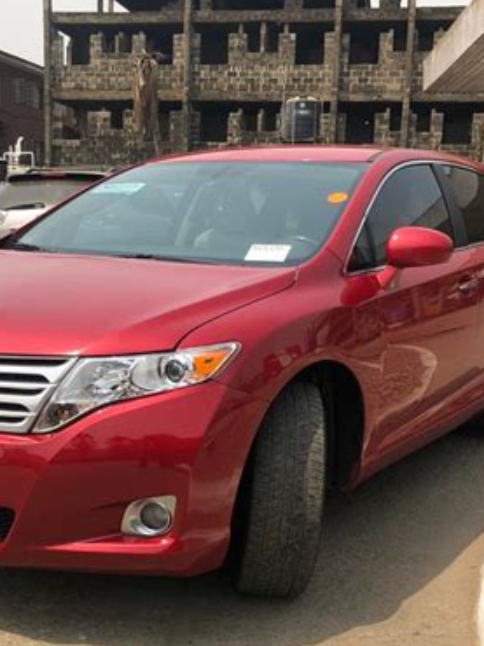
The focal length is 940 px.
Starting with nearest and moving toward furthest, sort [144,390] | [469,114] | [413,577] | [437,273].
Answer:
[144,390], [413,577], [437,273], [469,114]

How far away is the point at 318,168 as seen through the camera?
4.29 m

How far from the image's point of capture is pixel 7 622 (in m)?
3.06

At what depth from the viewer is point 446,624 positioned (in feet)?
10.6

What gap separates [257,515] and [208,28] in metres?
40.5

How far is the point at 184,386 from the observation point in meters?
2.86

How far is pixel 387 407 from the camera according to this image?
3.79 meters

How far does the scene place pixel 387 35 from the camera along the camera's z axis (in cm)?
3704

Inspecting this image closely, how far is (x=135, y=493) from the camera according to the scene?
2819 mm

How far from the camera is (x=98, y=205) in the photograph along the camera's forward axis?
449 cm

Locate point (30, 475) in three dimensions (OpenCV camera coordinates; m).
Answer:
(-0.63, 0.45, 2.77)

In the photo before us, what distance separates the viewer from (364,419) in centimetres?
362

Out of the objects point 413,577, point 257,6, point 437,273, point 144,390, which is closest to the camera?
point 144,390

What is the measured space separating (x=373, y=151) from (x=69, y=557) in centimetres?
255

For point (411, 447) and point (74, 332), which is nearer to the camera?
point (74, 332)

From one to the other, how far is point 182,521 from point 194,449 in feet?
0.76

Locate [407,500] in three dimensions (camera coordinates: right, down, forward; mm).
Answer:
(804, 859, 4542)

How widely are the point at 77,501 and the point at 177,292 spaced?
31.5 inches

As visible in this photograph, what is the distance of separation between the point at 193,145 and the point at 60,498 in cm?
3652

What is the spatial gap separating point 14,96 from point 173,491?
2132 inches

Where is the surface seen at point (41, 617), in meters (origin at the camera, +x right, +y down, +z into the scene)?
(-0.68, 0.99, 3.11)

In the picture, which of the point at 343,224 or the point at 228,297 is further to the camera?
the point at 343,224

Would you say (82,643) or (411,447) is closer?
(82,643)
